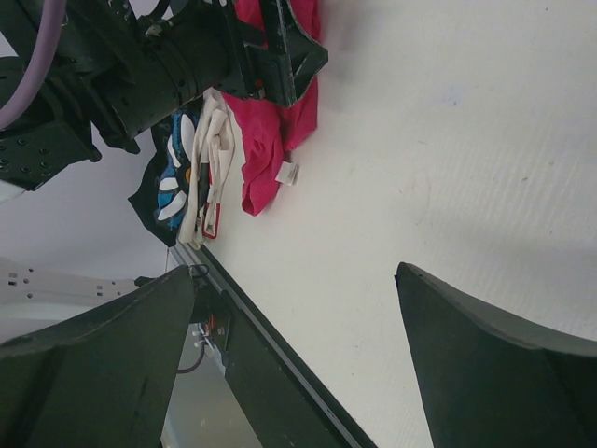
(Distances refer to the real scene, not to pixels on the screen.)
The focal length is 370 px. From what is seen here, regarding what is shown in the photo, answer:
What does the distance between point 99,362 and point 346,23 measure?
0.382 m

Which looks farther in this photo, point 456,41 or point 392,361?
point 392,361

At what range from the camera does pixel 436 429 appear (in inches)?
4.33

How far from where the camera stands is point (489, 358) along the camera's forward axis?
0.079 meters

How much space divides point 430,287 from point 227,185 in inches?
20.97

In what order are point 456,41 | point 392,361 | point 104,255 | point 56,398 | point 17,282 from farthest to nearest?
point 104,255 → point 17,282 → point 392,361 → point 456,41 → point 56,398

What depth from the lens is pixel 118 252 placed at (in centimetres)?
85.3

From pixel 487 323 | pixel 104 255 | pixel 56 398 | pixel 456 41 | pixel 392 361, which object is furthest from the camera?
pixel 104 255

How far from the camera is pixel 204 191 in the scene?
0.620m

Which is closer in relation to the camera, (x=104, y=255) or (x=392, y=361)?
(x=392, y=361)

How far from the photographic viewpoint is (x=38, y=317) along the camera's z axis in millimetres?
449

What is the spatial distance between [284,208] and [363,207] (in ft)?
0.470

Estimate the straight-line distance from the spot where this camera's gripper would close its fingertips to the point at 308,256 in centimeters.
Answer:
26.7

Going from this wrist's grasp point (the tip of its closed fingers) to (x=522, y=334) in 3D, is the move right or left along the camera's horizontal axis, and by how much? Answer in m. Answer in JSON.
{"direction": "right", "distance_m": 0.050}

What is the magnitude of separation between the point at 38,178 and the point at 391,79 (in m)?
0.291

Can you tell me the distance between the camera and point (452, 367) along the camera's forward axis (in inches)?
3.82

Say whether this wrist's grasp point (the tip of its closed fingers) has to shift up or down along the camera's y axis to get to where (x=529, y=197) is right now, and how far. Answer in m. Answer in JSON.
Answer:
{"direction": "up", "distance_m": 0.037}

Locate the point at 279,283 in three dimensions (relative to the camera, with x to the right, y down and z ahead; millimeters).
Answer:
(-26, 70, 470)

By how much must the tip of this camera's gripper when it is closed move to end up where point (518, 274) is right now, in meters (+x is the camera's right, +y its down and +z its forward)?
(0.139, 0.011, 0.078)

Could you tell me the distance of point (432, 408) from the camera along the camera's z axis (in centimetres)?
11.2

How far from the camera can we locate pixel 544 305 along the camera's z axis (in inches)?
8.47

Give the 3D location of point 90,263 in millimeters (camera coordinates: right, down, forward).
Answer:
(-481, 79, 829)

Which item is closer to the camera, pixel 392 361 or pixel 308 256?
pixel 392 361

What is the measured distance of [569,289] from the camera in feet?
0.672

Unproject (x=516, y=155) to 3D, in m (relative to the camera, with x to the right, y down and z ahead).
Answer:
(0.138, -0.047, 0.229)

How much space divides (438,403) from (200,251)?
659 mm

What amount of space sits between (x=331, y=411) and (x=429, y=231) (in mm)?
227
